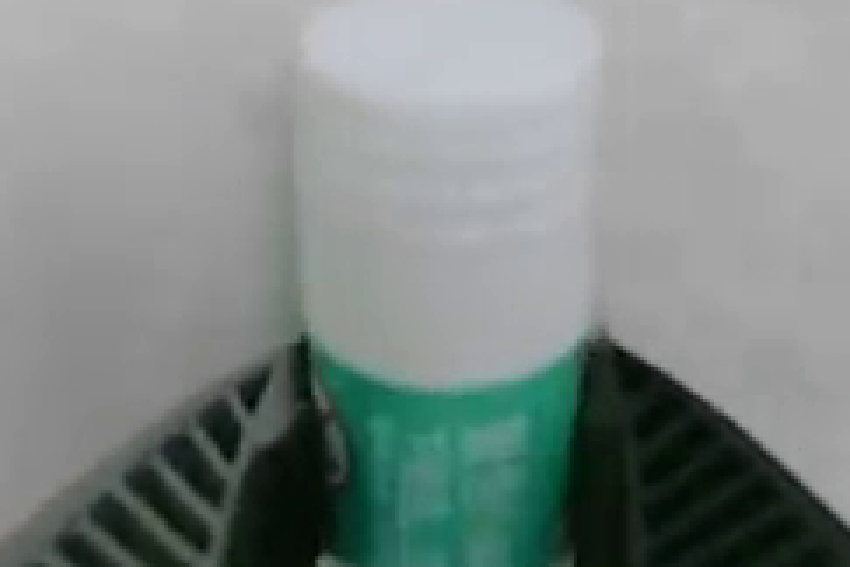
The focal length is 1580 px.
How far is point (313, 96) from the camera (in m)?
0.111
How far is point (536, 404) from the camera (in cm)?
11.5
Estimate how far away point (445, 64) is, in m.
0.108
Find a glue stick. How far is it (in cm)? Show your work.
Position in the image: (452, 292)
Edge pixels: (330, 432), (568, 432)
Apparent span = 568 - 330 = 238 px
Actual span ≈ 1.8 cm
Distance = focal length * actual span / apparent span = 1580 * 1.8 / 238 = 11.9 cm
